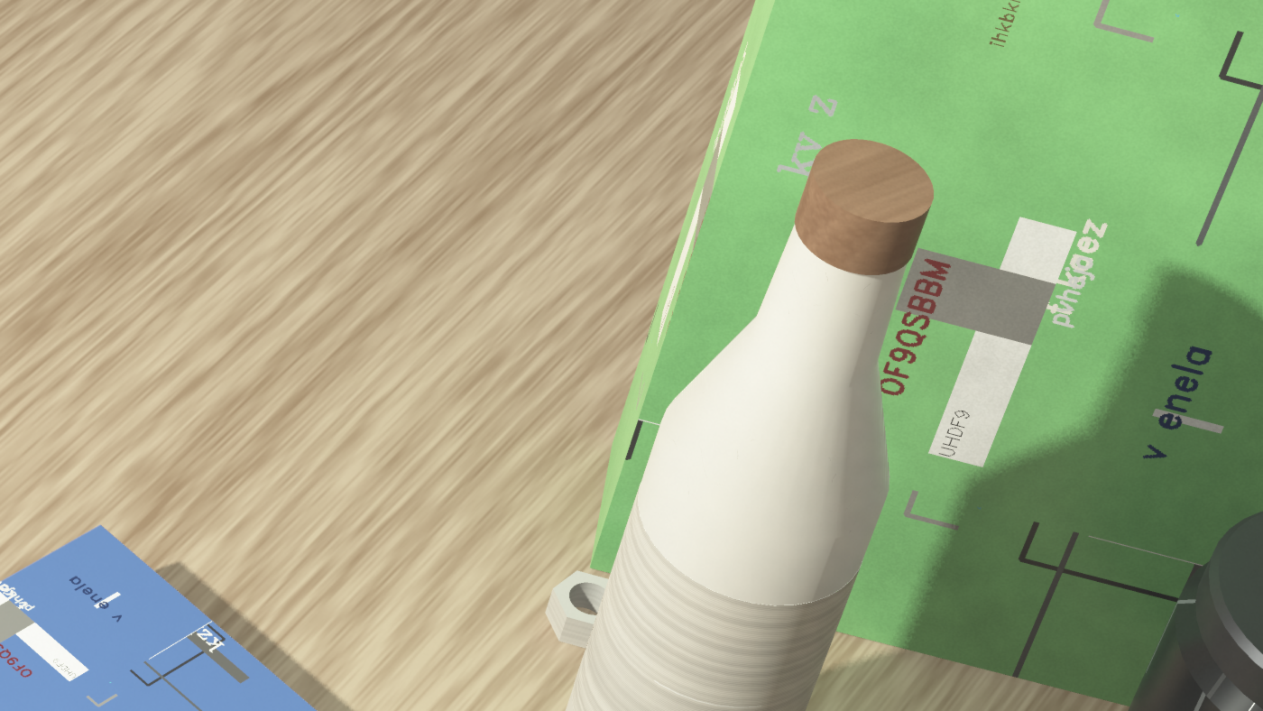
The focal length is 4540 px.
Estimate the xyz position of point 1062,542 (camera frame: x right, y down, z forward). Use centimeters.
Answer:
(12.1, 5.2, 127.0)

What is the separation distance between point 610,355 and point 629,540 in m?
0.216

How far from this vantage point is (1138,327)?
3.992 feet

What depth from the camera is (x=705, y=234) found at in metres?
1.213

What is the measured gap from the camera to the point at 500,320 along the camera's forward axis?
1.368 metres

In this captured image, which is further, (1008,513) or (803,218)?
(1008,513)

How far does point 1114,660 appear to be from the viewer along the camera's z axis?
1297 mm

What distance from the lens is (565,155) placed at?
1.433 meters

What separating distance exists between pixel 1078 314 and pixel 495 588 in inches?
7.42

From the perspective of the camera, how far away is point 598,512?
131.7 cm

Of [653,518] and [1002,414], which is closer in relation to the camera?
[653,518]

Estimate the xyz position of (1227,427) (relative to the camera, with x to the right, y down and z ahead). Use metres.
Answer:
(0.162, 0.020, 1.236)

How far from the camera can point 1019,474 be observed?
1.256 metres

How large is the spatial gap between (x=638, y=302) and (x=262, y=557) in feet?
0.572

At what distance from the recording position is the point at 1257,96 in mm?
1163

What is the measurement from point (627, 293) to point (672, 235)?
0.113 ft
